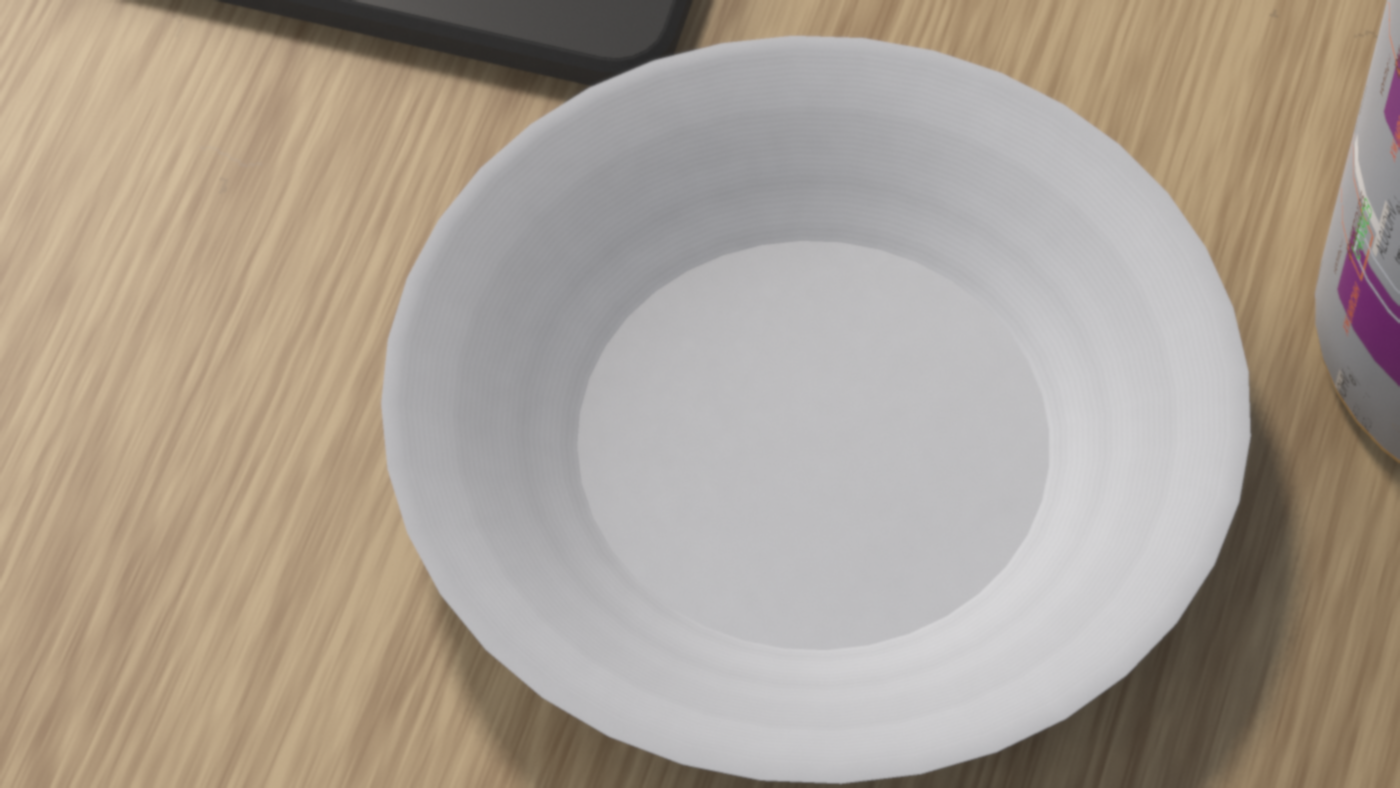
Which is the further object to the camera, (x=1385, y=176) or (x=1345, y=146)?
(x=1345, y=146)

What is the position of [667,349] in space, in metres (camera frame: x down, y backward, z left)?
(-0.007, -0.628, 0.005)

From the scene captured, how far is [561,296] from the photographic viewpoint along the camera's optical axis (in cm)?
62.7

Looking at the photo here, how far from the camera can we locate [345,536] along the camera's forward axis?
2.017 ft

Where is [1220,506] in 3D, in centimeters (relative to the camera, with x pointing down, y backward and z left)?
(1.8, -59.3, -8.2)

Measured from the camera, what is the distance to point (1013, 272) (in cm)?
63.1

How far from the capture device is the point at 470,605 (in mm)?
585

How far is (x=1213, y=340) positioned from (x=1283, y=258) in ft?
0.126

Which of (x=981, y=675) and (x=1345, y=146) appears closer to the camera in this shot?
(x=981, y=675)

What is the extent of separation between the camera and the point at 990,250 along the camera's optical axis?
2.077 feet

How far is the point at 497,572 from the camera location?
593 mm

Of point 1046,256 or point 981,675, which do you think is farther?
point 1046,256

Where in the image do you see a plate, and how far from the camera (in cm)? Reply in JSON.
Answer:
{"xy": [816, 409], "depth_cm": 62.2}

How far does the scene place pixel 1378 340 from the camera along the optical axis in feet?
1.961

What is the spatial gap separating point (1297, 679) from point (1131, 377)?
0.057m

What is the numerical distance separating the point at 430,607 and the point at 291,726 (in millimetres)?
30

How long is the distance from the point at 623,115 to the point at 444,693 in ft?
0.345

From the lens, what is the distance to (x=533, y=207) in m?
0.628
